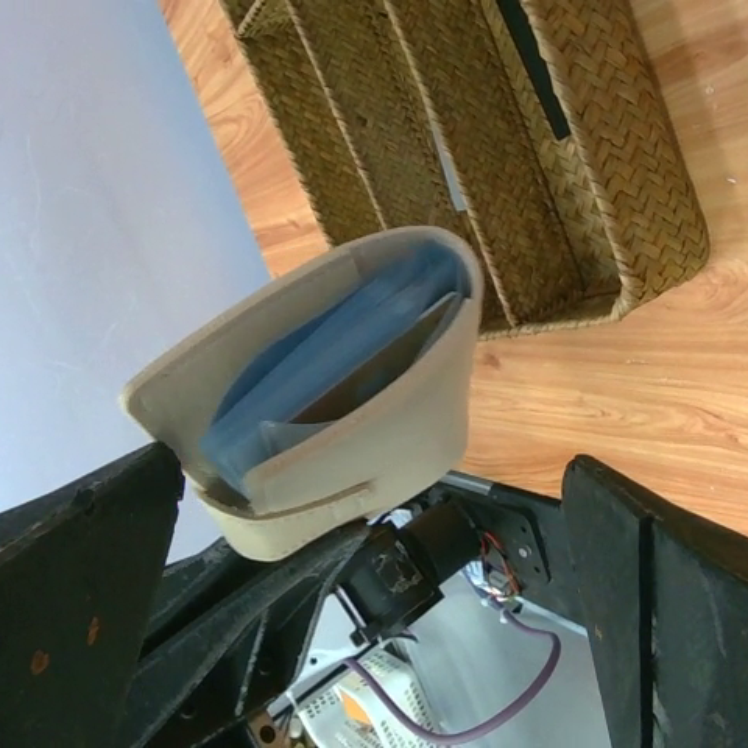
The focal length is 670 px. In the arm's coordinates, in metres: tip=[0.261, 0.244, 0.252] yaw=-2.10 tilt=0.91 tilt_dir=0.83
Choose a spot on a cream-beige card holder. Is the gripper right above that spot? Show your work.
Cream-beige card holder: pixel (382, 448)
Going straight down, the gripper lands at: (370, 450)
Gap right in the picture ~ 0.004 m
Gap up in the picture ~ 0.003 m
Picture right, in the arm's axes = (cos(yaw), sin(yaw)) = (cos(-2.10), sin(-2.10)) = (-0.505, -0.863)
Picture up, in the arm's axes = (-sin(yaw), cos(yaw)) = (0.863, -0.505)
Move = gap right * picture right + gap up * picture up = 0.004 * (-0.505, -0.863) + 0.003 * (0.863, -0.505) = (0.001, -0.005) m
Target = tip + move = (0.261, 0.244) + (0.001, -0.005) = (0.262, 0.239) m
Distance to move = sqrt(0.001**2 + (-0.005)**2) = 0.005 m
Lined up (within 0.02 m)? 0.005 < 0.02, so yes
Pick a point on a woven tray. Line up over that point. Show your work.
Woven tray: pixel (488, 97)
Going straight down, the gripper lands at: (370, 450)
Gap right in the picture ~ -0.179 m, ignoring height (the point only appears right of the landing spot because of the viewpoint)
Gap up in the picture ~ -0.013 m, ignoring height (the point only appears above the landing spot because of the viewpoint)
Picture right, in the arm's axes = (cos(yaw), sin(yaw)) = (cos(-2.10), sin(-2.10)) = (-0.505, -0.863)
Picture up, in the arm's axes = (-sin(yaw), cos(yaw)) = (0.863, -0.505)
Move = gap right * picture right + gap up * picture up = -0.179 * (-0.505, -0.863) + (-0.013) * (0.863, -0.505) = (0.079, 0.161) m
Target = tip + move = (0.261, 0.244) + (0.079, 0.161) = (0.340, 0.405) m
Distance to move = sqrt(0.079**2 + 0.161**2) = 0.179 m
Lined up before the move (within 0.02 m)? 0.179 >= 0.02, so no
